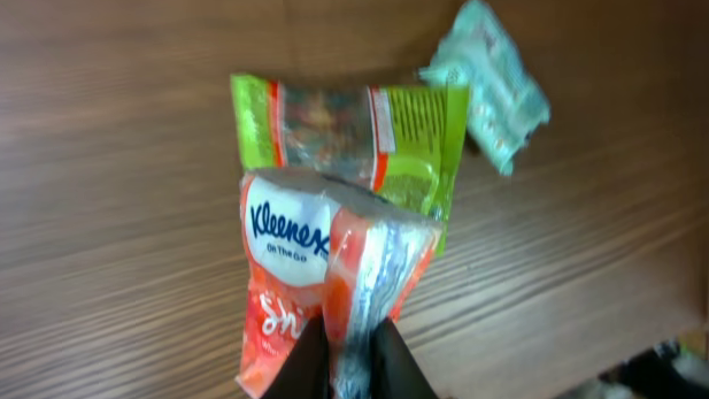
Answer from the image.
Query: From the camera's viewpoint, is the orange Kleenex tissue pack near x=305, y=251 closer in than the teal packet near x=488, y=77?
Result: yes
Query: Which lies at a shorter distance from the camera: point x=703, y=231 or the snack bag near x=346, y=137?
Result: The snack bag near x=346, y=137 is nearer the lens.
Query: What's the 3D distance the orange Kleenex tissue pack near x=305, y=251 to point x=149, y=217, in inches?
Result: I'd say 8.9 in.
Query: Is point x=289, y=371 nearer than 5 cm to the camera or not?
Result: no
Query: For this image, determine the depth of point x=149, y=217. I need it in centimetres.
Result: About 26.9 cm.
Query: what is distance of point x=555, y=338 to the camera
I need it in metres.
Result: About 0.423 m.
